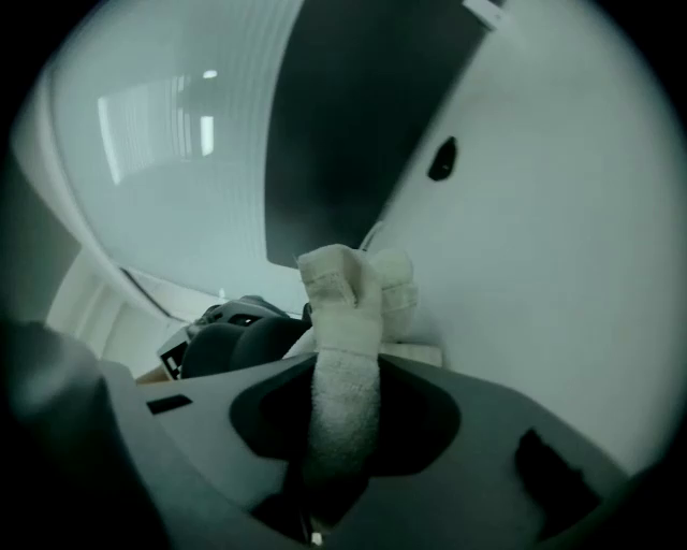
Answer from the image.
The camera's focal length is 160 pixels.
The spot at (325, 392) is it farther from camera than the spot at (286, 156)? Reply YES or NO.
NO
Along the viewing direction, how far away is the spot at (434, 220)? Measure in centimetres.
17.9cm
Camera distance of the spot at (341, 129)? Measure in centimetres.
20.2cm
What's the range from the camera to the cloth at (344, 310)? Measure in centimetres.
9.9cm
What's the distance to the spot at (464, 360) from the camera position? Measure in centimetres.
10.7cm
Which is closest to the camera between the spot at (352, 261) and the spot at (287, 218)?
the spot at (352, 261)
